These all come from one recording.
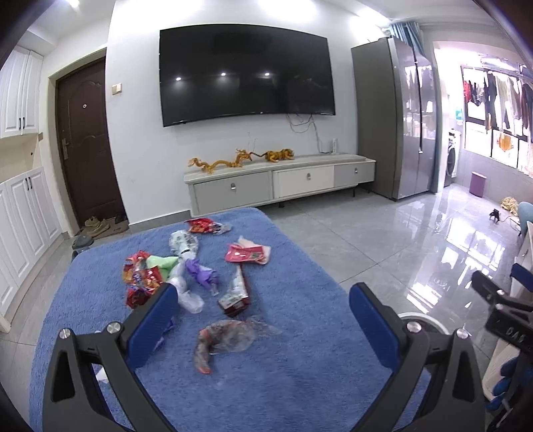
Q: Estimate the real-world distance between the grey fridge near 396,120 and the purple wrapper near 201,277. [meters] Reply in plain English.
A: They're about 2.05 meters apart.
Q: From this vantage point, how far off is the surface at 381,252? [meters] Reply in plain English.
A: Around 1.08 meters.
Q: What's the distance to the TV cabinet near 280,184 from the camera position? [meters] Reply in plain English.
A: Its depth is about 1.58 meters.
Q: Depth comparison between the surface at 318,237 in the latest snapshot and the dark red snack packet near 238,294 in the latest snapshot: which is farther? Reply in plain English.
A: The surface at 318,237 in the latest snapshot is farther.
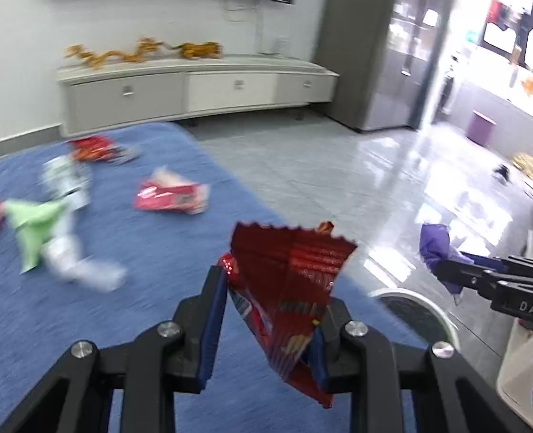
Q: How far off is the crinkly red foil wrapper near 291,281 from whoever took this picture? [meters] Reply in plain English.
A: The camera is 0.09 meters from the crinkly red foil wrapper near 291,281.
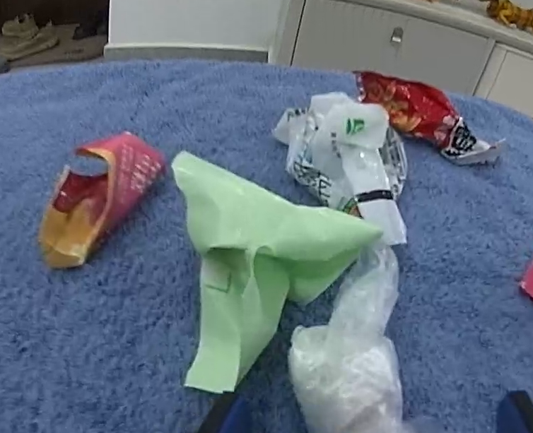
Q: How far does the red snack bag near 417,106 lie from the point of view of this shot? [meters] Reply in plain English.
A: Estimated at 0.25 meters.
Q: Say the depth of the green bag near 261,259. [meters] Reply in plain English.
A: Somewhere near 0.14 meters.
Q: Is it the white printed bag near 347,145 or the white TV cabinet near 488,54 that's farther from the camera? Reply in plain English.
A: The white TV cabinet lies farther out.
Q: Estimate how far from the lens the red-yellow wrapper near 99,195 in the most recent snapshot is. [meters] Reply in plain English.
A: It's about 0.19 meters away.
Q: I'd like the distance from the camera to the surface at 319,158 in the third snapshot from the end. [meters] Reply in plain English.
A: The surface at 319,158 in the third snapshot from the end sits about 1.75 meters away.
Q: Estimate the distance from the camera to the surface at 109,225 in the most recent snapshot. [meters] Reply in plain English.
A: 0.18 meters, roughly.
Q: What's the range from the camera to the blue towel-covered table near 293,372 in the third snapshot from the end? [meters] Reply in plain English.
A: Roughly 0.18 meters from the viewpoint.
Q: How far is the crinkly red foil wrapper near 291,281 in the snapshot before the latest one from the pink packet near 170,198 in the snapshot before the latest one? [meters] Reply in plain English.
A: Roughly 0.26 meters.
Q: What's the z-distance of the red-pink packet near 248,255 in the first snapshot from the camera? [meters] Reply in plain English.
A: It's 0.37 meters away.
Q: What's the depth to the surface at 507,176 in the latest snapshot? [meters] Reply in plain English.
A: About 0.26 meters.
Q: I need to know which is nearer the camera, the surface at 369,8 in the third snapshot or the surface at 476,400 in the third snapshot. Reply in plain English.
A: It looks like the surface at 476,400 in the third snapshot is nearer.
